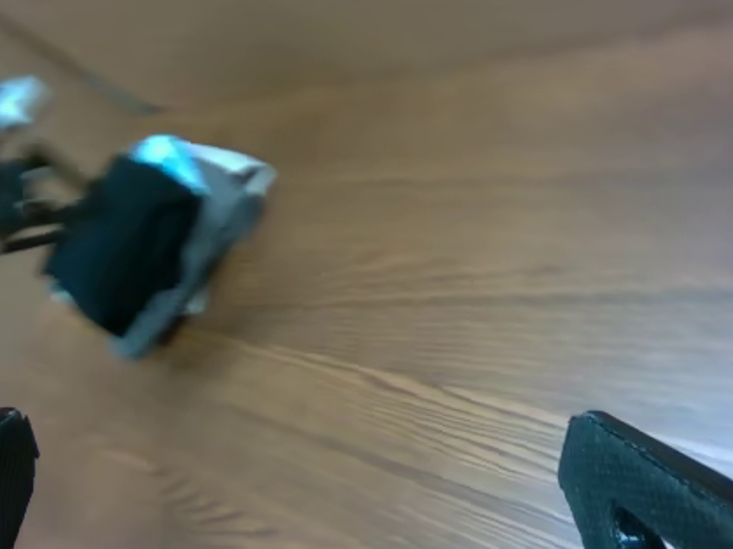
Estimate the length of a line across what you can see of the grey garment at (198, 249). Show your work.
True size ≈ 24.6 cm
Edge pixels: (154, 345), (232, 176)
Size in pixels = √((232 − 154)² + (345 − 176)²) = 186 px
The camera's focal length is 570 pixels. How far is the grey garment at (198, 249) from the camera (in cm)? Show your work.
Distance = focal length × true size ÷ size in pixels = 570 × 24.6 ÷ 186 = 75.4 cm
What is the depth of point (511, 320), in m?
0.487
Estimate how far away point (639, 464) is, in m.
0.075
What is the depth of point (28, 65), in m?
0.958
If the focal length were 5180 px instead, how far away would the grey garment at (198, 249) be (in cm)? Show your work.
Distance = focal length × true size ÷ size in pixels = 5180 × 24.6 ÷ 186 = 685.1 cm
